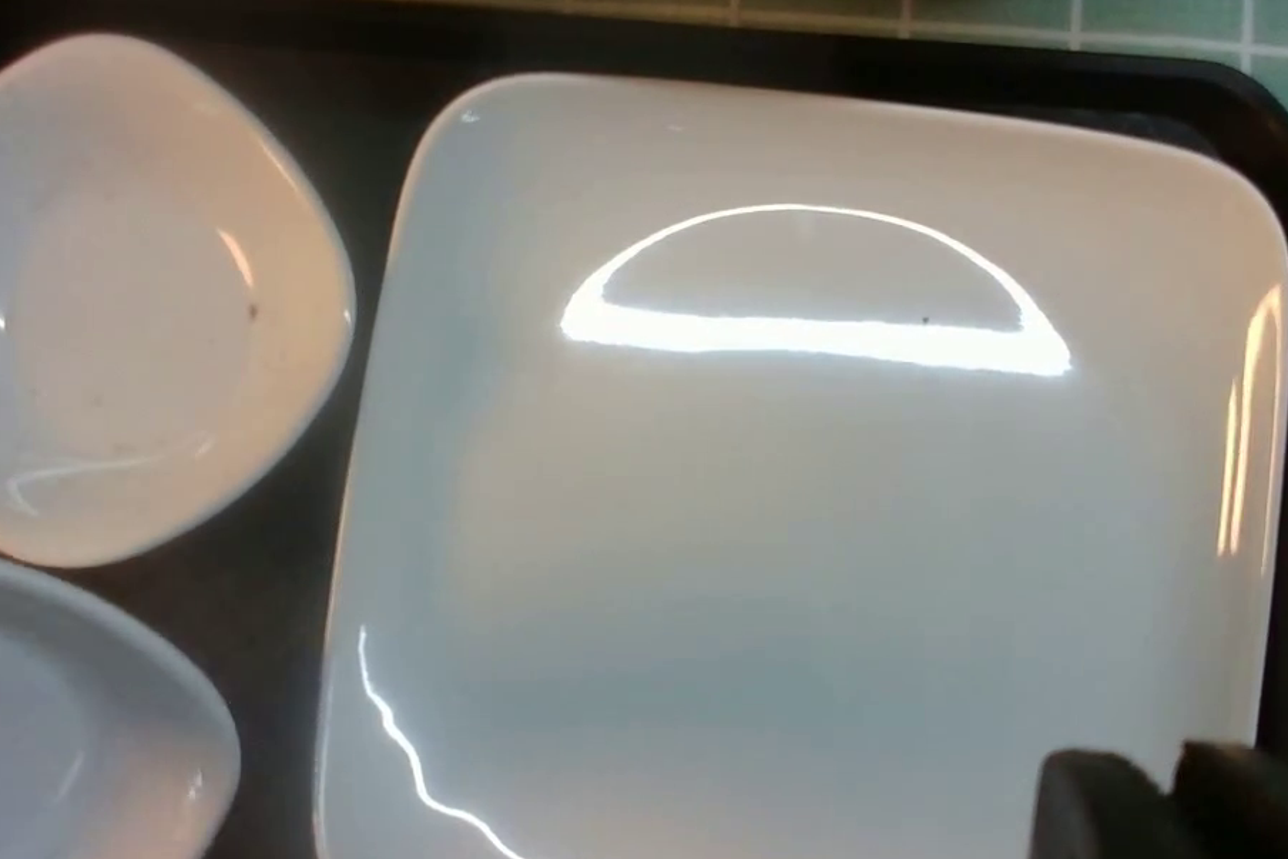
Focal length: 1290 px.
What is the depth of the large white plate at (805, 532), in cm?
33.7
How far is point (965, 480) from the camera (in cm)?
34.9
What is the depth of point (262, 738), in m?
0.350
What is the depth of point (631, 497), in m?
0.350
